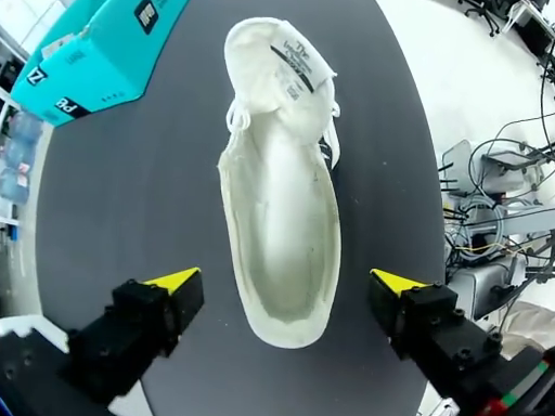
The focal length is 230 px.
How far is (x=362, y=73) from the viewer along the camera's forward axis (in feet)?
0.852

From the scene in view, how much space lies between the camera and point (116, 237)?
0.809 ft

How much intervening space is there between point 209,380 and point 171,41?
0.522 metres

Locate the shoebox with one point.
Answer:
[104, 37]

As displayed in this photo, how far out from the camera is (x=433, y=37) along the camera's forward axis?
3.697ft

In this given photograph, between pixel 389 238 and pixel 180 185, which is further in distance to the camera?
pixel 180 185

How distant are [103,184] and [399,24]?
2048 mm

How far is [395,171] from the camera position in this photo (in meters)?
0.239

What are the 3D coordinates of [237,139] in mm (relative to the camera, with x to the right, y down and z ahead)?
(-26, -45, 144)

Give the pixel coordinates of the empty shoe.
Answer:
(284, 209)

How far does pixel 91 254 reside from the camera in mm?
246

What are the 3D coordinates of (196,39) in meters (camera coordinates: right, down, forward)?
(-0.138, -0.277, 0.286)

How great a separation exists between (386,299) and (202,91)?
30.6 centimetres

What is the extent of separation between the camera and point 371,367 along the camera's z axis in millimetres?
208

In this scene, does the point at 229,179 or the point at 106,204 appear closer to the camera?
the point at 229,179

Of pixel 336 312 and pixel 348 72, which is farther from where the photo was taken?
pixel 348 72

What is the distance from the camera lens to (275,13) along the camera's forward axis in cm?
28.6

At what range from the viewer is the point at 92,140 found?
0.273 m

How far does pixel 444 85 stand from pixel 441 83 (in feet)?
0.099
